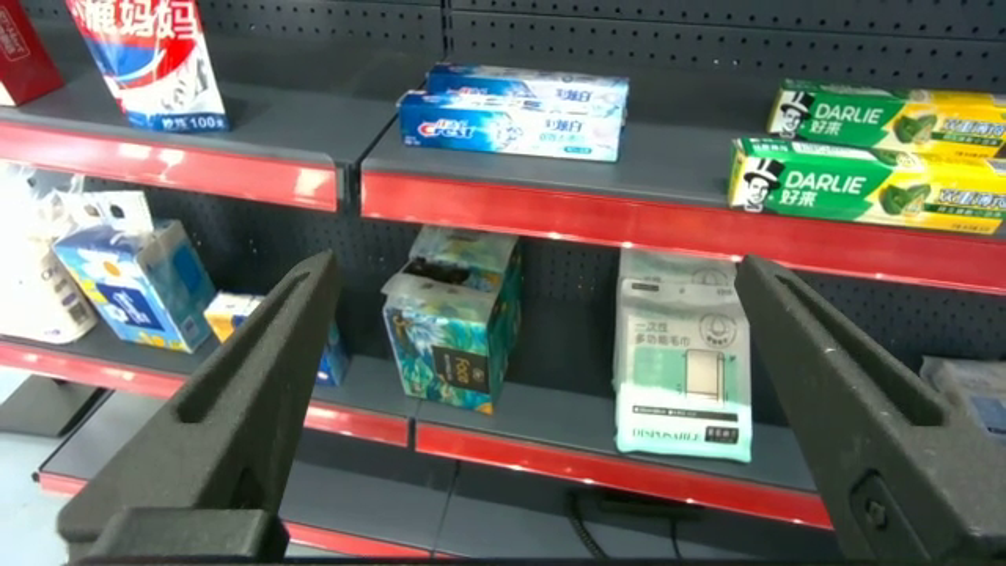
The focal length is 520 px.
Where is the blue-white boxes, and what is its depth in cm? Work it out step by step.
Location: (511, 115)
Opposite edges: (400, 116), (619, 134)
Apparent span = sqrt((619 - 400)^2 + (134 - 116)^2) = 220 px
Physical span: about 19.5 cm
Distance = focal length * physical span / apparent span = 520 * 19.5 / 220 = 46.1 cm
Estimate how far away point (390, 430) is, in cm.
71.1
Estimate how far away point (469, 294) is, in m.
0.620
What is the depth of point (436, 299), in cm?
61.4
